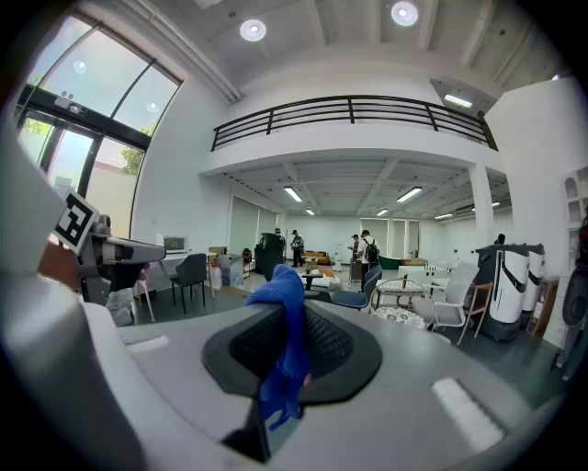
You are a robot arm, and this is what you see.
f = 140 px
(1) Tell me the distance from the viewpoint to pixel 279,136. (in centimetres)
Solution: 202.1
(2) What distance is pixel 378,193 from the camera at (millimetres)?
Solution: 3870
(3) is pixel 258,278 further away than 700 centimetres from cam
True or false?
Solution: False.
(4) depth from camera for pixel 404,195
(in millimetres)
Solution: 2942
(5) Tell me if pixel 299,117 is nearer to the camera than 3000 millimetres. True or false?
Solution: True.
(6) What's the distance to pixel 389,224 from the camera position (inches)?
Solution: 198.4
